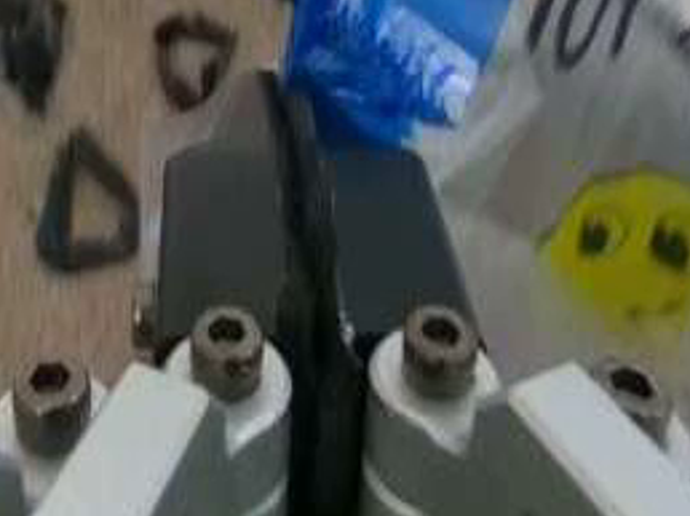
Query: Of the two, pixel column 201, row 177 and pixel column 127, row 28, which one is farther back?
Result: pixel column 127, row 28
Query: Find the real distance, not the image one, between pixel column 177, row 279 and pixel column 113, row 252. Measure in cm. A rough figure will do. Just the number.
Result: 39
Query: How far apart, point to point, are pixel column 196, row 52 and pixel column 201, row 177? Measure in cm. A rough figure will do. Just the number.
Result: 45
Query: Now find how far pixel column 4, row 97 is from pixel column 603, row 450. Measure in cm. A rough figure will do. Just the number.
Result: 44
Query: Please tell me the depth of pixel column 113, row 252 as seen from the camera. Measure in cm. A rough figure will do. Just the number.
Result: 48
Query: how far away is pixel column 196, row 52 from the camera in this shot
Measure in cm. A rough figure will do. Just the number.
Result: 55
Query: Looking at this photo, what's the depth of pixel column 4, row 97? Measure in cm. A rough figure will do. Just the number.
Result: 46
